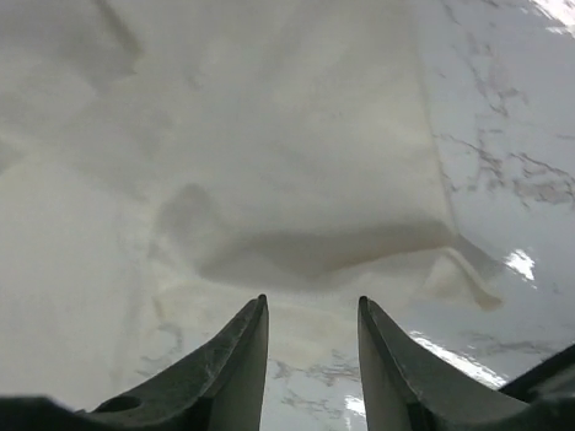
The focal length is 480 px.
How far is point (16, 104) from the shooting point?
0.704 ft

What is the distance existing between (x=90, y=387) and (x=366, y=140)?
0.27 metres

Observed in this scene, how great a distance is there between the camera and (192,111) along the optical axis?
20.5cm

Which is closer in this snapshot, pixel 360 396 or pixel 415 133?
pixel 415 133

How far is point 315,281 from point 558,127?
0.437 feet

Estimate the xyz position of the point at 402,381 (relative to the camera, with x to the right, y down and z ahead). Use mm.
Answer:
(20, 29, 81)

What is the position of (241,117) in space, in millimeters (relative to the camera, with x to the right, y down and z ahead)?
(-19, -41, 203)

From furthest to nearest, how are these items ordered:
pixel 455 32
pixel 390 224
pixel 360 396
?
1. pixel 360 396
2. pixel 390 224
3. pixel 455 32

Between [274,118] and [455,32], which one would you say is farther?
[274,118]

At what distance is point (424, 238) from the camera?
225 millimetres

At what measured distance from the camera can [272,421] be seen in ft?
1.09

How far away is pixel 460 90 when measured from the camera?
183 mm

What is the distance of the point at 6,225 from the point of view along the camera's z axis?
0.844ft

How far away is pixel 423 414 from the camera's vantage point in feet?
0.21

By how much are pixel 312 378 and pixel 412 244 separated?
12.3 centimetres

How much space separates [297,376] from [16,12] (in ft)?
0.77

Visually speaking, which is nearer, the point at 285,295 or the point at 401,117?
the point at 401,117

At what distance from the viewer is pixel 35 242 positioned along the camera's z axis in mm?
262

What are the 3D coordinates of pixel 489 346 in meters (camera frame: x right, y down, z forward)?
(0.114, 0.074, 0.261)

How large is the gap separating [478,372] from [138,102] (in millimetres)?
236

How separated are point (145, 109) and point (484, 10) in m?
0.14

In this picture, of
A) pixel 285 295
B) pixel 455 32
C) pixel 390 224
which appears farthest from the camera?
pixel 285 295

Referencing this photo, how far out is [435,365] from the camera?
3.52 inches
